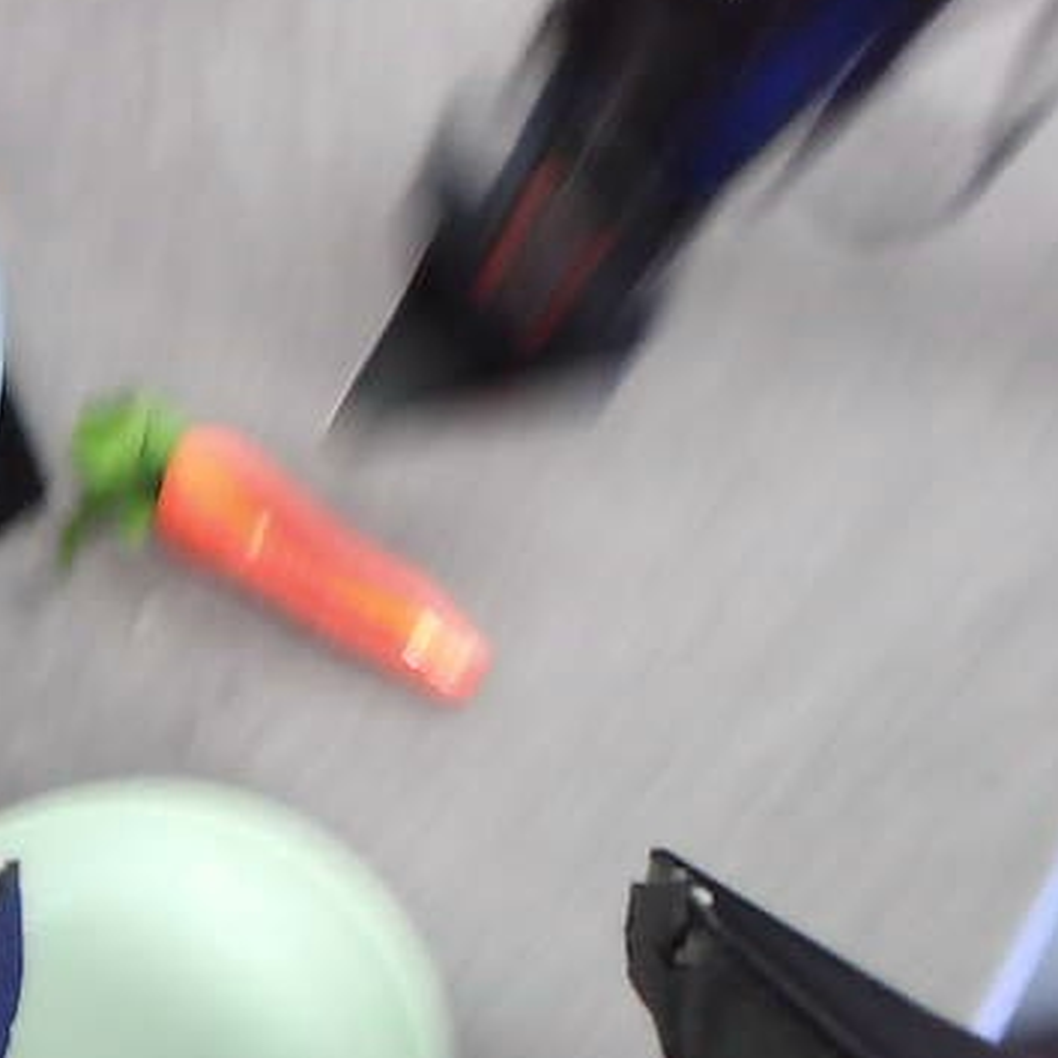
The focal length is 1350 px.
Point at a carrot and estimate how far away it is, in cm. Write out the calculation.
Location: (195, 488)
Opposite edges: (74, 467), (456, 607)
Span in pixels = √((456 − 74)² + (607 − 467)²) = 407 px
Actual span ≈ 15.4 cm
Distance from the camera = focal length × actual span / span in pixels = 1350 × 15.4 / 407 = 51.1 cm
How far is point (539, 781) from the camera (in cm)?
44.3
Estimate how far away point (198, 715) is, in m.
0.47
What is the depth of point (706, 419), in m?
0.53
